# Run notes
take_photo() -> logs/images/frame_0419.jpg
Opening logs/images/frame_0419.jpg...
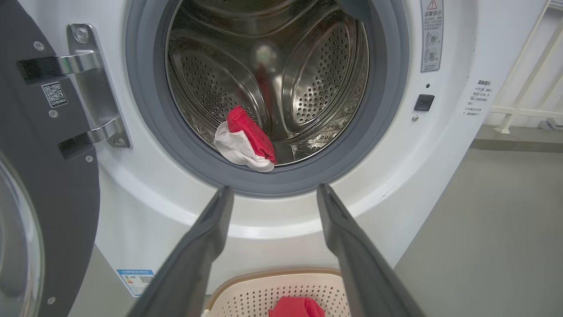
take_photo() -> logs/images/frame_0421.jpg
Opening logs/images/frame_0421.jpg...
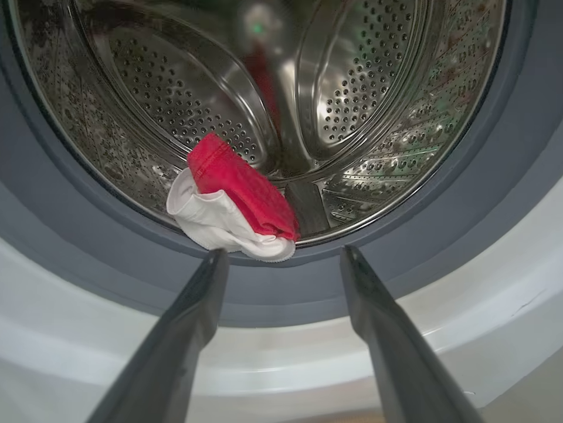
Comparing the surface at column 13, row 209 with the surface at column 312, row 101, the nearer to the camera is the surface at column 13, row 209.
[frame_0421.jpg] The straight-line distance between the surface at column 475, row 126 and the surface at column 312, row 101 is 28.3 centimeters.
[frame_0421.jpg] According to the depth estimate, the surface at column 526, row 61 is 15.2 centimeters from the camera.
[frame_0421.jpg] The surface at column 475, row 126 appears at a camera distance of 19.3 centimeters.
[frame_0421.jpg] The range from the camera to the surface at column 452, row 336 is 24.3 centimeters.
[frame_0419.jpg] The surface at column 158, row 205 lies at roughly 31.5 centimeters from the camera.
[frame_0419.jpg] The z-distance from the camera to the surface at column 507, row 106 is 115.6 centimeters.
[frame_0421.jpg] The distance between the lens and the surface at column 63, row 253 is 16.0 centimeters.
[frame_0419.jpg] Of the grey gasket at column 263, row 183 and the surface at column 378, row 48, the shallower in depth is the surface at column 378, row 48.
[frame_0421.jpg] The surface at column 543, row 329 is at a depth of 23.7 centimeters.
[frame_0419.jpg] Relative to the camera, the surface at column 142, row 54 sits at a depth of 21.9 centimeters.
